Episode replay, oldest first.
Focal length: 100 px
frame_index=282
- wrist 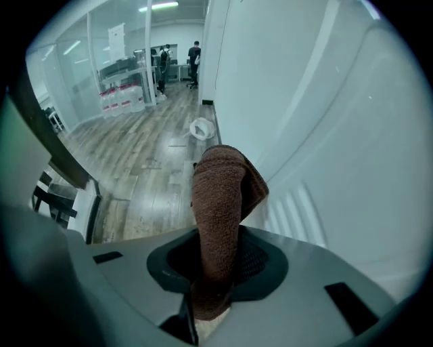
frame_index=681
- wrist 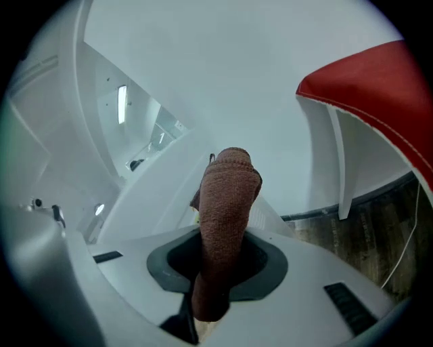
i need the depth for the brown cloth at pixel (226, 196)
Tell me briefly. 0.074 m.
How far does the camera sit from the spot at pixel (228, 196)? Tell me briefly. Somewhere near 0.074 m.
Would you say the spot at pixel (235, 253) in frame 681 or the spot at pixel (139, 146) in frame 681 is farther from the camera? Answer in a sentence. The spot at pixel (139, 146) in frame 681 is further away.
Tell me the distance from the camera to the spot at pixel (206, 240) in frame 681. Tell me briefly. 0.076 m.
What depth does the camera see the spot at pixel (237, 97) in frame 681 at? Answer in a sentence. That's 0.252 m.
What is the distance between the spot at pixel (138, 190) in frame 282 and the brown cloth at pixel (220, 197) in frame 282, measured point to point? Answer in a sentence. That's roughly 0.867 m.
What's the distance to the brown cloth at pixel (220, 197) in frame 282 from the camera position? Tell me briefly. Somewhere near 0.077 m.
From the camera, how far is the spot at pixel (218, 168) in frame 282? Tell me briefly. Looks like 0.084 m.
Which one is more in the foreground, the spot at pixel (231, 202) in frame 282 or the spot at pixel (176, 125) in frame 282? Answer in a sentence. Pretty sure it's the spot at pixel (231, 202) in frame 282.
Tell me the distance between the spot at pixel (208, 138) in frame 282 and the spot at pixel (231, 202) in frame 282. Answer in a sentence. It comes to 1.130 m.
